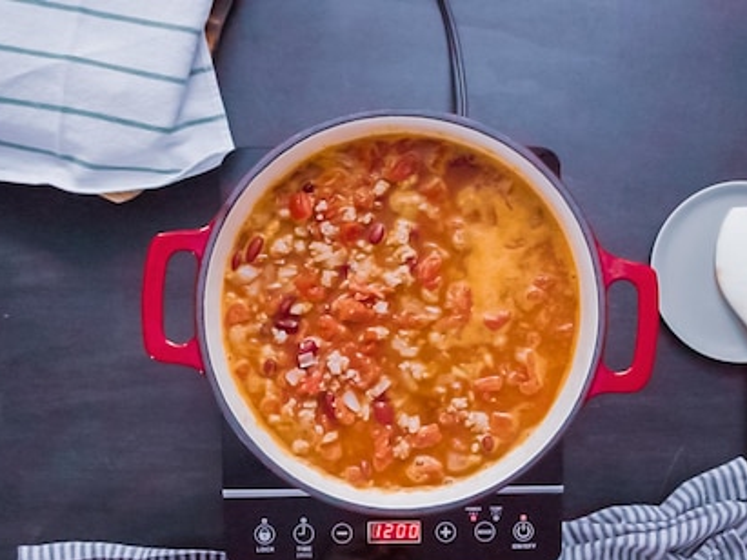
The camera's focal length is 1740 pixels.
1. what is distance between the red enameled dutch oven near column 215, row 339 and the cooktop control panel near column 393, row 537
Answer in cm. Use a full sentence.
Between the red enameled dutch oven near column 215, row 339 and the cooktop control panel near column 393, row 537, the distance is 22.0 centimeters.
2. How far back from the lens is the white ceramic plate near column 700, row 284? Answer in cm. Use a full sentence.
The z-distance from the camera to the white ceramic plate near column 700, row 284 is 145.4 centimeters.
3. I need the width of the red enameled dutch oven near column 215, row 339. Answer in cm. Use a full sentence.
Side to side, the width of the red enameled dutch oven near column 215, row 339 is about 38.6 centimeters.
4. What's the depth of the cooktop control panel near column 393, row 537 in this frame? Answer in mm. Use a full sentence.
The cooktop control panel near column 393, row 537 appears at a camera distance of 1390 millimeters.
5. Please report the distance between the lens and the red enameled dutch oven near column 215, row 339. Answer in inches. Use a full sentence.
The depth of the red enameled dutch oven near column 215, row 339 is 52.0 inches.
